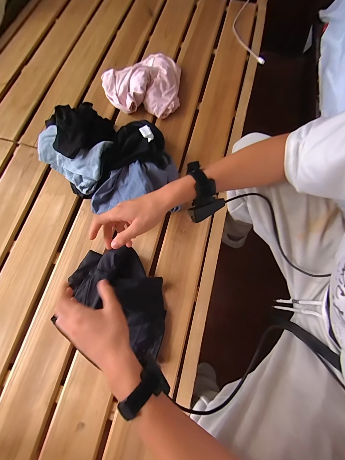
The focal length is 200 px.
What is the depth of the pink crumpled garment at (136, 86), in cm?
72.1
